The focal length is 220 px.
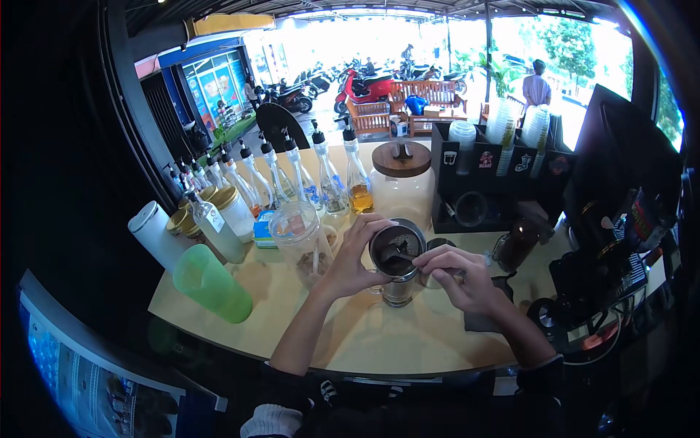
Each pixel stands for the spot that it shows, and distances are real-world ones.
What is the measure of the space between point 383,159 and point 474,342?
0.418 meters

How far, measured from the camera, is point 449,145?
411 millimetres

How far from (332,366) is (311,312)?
158 millimetres

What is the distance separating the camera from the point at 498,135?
1.287ft

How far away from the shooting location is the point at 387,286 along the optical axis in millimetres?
403

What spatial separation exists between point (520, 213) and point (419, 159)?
0.941 ft

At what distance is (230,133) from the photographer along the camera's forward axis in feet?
14.834

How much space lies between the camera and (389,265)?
1.168ft

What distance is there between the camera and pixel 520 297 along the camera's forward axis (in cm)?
39.1

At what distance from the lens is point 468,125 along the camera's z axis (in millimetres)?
408

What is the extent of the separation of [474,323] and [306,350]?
0.317 m

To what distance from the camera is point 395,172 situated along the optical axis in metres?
0.418

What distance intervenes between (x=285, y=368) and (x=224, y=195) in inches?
19.27

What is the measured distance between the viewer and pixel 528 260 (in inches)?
17.48

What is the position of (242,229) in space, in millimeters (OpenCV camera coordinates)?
(-320, 11, 587)

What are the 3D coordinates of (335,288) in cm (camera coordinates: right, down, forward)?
(-2.6, 8.9, 30.9)

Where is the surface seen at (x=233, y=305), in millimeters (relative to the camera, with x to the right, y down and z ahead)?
(-271, 177, 426)

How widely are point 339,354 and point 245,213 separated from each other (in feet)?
1.451
